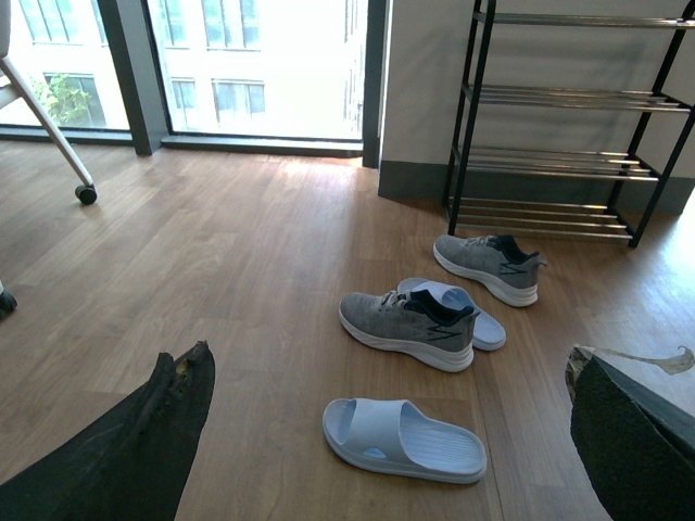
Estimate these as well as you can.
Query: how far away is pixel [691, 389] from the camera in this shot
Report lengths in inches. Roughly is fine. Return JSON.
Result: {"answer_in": 28}
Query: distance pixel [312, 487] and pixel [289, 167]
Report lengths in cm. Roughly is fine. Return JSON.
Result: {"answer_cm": 119}
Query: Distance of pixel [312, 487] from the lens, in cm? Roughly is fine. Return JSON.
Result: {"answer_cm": 58}
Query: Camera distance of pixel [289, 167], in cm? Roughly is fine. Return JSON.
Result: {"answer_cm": 156}
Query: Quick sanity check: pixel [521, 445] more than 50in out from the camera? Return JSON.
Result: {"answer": false}
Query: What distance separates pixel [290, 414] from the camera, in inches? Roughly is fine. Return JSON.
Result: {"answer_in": 26}
